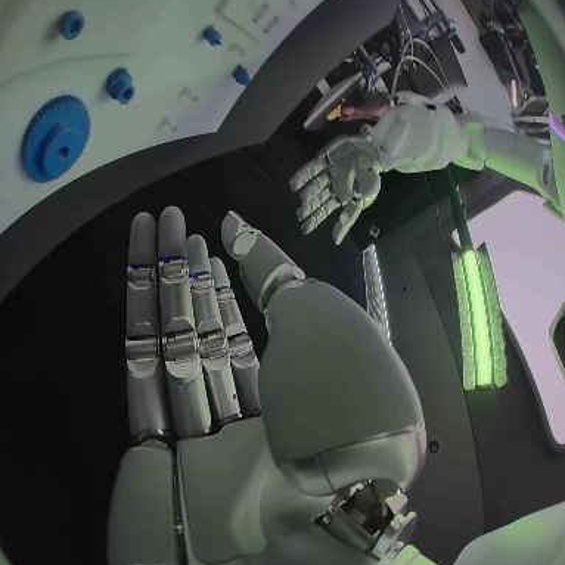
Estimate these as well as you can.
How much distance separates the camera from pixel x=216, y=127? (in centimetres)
Roughly 33.4 cm
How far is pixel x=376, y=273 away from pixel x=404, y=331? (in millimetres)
Roughly 821 mm
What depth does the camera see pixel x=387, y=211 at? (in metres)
Roughly 2.562 m
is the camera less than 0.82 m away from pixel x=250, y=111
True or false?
True
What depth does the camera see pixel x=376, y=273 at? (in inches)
Roughly 89.5 in
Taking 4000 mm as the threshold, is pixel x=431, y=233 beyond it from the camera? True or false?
False
